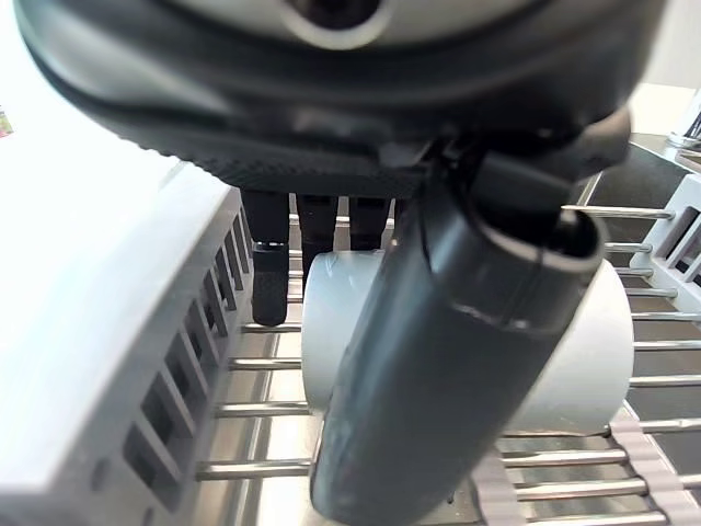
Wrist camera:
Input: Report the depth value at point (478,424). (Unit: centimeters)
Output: It's roughly 7.1 centimeters from the lens.
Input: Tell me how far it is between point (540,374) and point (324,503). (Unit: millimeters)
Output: Roughly 71 millimeters in a straight line.
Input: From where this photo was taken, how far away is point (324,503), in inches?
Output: Approximately 3.8 inches.
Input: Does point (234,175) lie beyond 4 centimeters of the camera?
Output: yep
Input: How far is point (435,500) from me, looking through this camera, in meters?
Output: The depth is 0.090 meters.
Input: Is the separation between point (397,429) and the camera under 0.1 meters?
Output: yep
